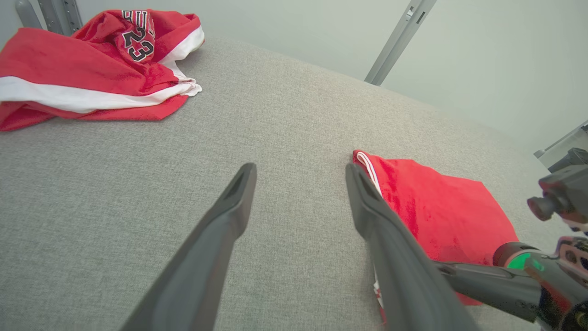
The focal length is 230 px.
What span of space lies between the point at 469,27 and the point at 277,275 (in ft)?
2.990

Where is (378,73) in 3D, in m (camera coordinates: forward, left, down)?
(0.807, -0.310, -0.308)

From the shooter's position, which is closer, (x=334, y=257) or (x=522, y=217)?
(x=334, y=257)

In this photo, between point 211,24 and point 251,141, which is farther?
point 211,24

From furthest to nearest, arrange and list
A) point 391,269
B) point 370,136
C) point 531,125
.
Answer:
point 531,125, point 370,136, point 391,269

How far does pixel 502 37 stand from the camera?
69.7cm

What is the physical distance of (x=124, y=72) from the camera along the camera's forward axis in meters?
0.237

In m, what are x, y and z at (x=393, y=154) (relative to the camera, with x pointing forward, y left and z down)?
(0.339, -0.153, -0.006)

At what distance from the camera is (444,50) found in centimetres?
73.7

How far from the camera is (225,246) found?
0.229 feet

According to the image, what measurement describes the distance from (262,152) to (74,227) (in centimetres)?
18.1

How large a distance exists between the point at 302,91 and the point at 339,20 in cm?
45.5

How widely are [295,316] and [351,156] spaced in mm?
199

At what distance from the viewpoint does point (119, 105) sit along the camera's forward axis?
23.4 centimetres

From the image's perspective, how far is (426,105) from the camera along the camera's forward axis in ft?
1.748

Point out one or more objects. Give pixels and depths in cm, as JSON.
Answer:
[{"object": "garment", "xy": [441, 207], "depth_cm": 26.4}]

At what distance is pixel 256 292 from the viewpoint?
189mm

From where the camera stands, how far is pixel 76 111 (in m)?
0.210
